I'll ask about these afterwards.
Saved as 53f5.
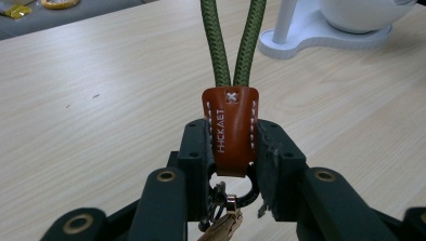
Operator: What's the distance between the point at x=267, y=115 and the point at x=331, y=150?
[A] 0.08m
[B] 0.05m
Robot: [A] 0.08m
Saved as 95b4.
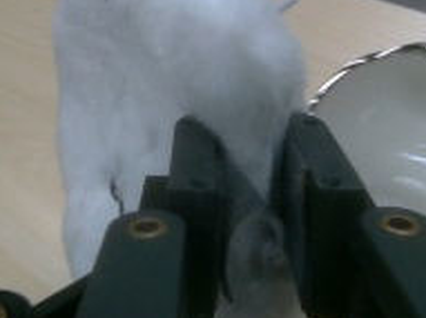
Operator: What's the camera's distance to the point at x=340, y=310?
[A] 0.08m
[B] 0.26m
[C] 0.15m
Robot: [A] 0.08m
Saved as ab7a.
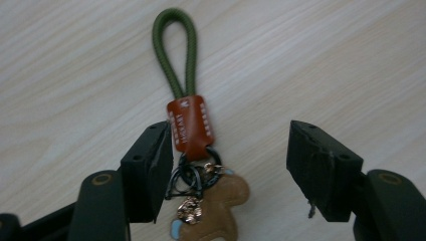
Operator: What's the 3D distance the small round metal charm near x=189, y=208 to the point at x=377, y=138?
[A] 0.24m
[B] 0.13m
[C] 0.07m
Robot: [B] 0.13m
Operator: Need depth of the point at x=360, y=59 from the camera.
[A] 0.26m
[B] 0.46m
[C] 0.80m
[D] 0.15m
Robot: [D] 0.15m
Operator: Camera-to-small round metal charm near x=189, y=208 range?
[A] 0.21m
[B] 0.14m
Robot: [B] 0.14m
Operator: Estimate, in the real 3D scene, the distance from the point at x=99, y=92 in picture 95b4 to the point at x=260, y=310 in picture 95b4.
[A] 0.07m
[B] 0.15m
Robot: [A] 0.07m
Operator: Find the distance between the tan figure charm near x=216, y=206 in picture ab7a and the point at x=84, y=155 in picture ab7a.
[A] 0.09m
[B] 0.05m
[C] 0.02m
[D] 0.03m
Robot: [A] 0.09m
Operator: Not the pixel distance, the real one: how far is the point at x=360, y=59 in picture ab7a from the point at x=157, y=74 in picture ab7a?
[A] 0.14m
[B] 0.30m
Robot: [A] 0.14m
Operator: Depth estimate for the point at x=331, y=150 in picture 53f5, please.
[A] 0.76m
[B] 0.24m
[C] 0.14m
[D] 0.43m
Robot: [B] 0.24m
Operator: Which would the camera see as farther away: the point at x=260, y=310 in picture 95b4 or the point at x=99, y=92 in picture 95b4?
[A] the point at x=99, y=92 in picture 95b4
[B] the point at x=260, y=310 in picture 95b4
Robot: [A] the point at x=99, y=92 in picture 95b4
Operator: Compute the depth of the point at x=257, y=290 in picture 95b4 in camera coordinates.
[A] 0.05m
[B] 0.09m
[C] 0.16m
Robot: [B] 0.09m
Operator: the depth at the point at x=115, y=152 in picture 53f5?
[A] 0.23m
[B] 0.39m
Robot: [A] 0.23m
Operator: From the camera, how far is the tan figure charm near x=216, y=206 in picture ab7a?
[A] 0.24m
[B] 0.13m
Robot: [B] 0.13m
